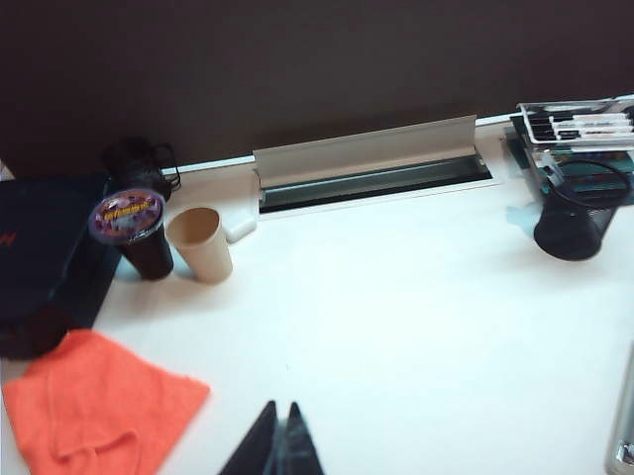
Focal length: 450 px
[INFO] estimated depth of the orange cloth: 50.5 centimeters
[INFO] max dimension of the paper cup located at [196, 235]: 10.4 centimeters
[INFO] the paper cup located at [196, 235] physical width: 5.9 centimeters
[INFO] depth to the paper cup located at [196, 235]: 61.4 centimeters
